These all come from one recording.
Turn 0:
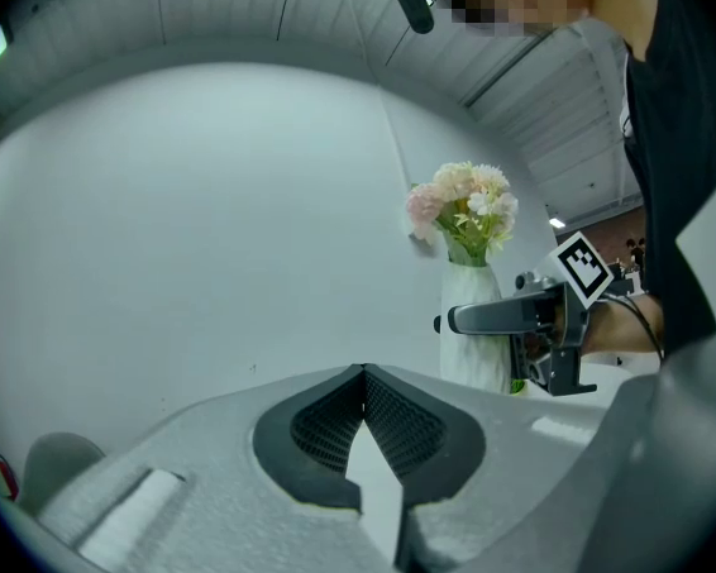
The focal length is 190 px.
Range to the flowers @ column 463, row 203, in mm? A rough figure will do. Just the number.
165
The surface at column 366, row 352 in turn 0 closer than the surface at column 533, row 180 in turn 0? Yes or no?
yes
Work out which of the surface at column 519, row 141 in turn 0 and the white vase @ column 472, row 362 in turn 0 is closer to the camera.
white vase @ column 472, row 362 in turn 0
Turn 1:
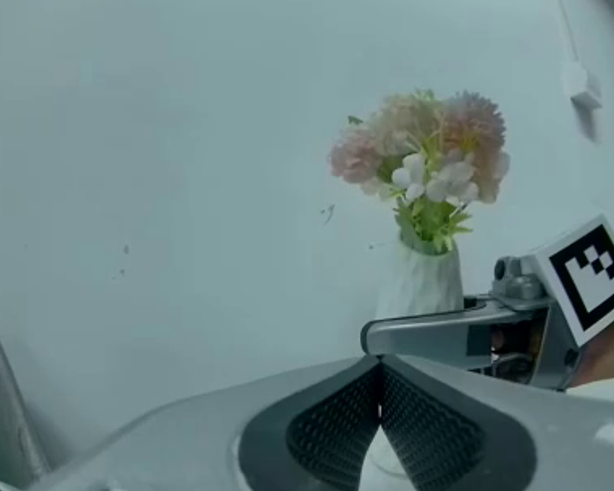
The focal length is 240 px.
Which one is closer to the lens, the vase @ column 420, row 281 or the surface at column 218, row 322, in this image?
vase @ column 420, row 281
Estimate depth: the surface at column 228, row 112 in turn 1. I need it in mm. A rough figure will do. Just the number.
281
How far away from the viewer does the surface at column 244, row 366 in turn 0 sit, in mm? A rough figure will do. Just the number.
366
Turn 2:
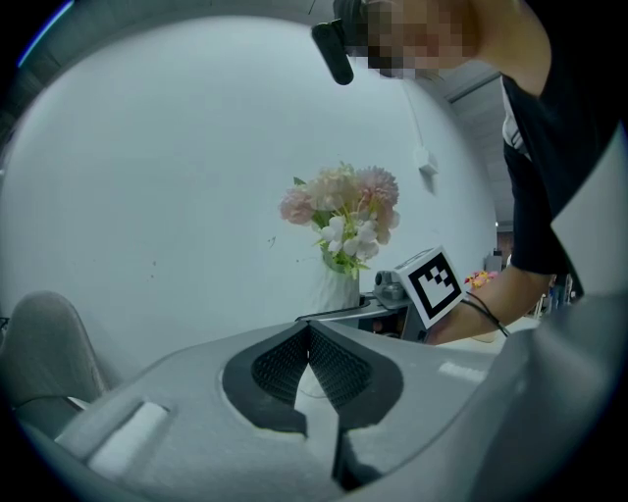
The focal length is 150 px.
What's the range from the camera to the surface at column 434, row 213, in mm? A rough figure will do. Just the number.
434
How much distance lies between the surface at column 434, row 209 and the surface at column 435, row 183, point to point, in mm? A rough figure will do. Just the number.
113
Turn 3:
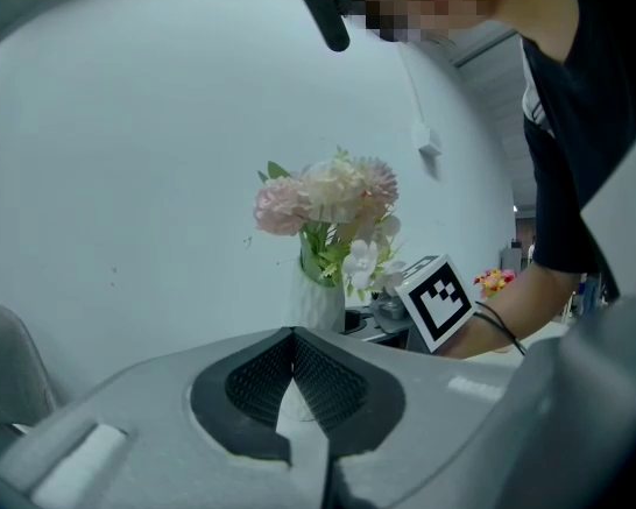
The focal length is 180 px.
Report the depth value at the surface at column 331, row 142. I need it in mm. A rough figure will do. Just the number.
341
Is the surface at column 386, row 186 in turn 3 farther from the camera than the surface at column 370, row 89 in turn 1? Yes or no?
no
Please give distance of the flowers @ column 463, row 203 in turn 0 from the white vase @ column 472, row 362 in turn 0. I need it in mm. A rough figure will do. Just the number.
158
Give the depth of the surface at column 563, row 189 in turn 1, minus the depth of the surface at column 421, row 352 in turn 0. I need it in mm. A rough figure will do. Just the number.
-244
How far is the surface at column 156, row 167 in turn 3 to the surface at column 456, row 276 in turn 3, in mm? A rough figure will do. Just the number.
441
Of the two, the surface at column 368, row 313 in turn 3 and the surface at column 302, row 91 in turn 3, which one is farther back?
surface at column 302, row 91 in turn 3
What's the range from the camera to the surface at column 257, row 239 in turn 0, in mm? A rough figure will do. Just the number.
415
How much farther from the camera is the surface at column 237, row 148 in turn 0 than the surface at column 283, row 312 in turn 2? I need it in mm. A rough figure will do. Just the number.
159
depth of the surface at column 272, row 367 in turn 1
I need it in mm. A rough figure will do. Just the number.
291
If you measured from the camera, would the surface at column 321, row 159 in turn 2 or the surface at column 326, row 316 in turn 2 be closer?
surface at column 326, row 316 in turn 2
